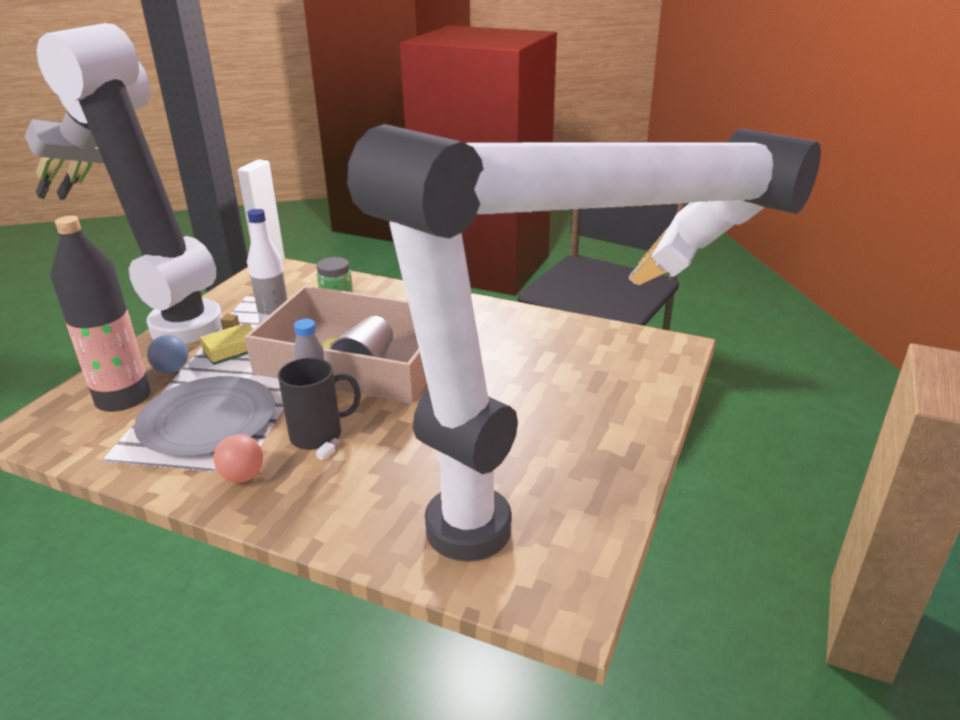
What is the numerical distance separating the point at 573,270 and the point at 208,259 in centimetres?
156.6

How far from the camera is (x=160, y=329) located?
4.564ft

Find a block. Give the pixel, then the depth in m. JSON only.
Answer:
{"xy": [229, 321], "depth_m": 1.436}

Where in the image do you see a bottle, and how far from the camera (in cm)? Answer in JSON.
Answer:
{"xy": [97, 320], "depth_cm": 114.8}

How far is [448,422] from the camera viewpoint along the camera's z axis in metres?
0.860

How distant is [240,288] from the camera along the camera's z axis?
160.3 cm

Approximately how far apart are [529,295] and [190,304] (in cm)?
135.8

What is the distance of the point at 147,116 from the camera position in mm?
4250

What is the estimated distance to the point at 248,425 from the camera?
1.178 meters

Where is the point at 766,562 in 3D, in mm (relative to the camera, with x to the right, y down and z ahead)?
(809, 572, 2154)

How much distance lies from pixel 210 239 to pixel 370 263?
4.386 ft

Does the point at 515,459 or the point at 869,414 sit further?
the point at 869,414

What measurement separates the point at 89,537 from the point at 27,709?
0.566 meters

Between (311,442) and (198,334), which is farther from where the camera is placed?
(198,334)

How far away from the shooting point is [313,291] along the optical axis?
143.4 centimetres

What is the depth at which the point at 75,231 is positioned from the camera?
110.4 centimetres

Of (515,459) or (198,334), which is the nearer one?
(515,459)

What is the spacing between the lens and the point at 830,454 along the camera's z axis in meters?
2.553

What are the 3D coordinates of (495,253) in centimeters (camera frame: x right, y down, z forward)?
(7.1, -48.6, 348.1)
